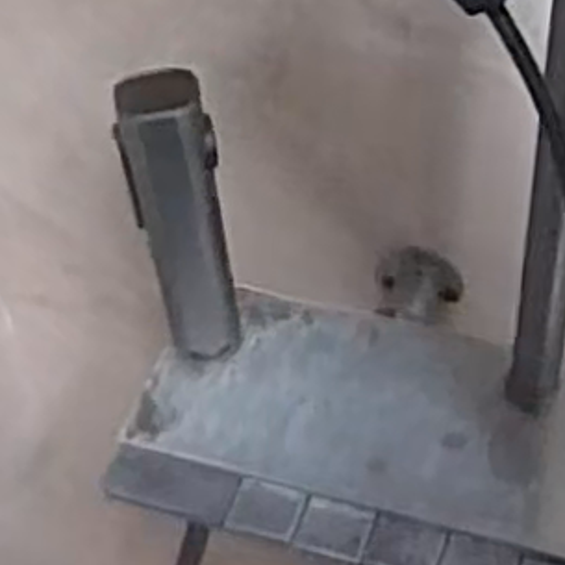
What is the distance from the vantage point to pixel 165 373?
0.592m

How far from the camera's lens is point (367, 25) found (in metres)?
0.548

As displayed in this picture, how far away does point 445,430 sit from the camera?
55.2cm

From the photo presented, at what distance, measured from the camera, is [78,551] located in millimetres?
997

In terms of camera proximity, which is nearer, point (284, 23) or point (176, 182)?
point (176, 182)

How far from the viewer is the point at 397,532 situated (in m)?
0.523

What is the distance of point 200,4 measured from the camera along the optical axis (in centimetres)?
57.0

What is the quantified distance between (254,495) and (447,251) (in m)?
0.181

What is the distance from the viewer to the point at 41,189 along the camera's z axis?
0.702m

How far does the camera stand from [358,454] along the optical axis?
1.805ft

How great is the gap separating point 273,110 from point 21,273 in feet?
0.779

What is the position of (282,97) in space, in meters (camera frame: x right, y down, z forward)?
(0.000, -0.087, 0.593)

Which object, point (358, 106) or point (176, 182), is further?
point (358, 106)

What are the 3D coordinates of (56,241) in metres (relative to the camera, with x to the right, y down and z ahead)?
(-0.132, -0.023, 0.726)

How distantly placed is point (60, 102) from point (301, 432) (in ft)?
0.721

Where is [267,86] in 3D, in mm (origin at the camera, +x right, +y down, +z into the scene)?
(-7, -92, 588)

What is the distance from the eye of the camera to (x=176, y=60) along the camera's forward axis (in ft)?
1.944

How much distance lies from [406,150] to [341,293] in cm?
11.5

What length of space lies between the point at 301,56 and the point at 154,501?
212mm

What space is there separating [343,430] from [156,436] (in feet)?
0.282
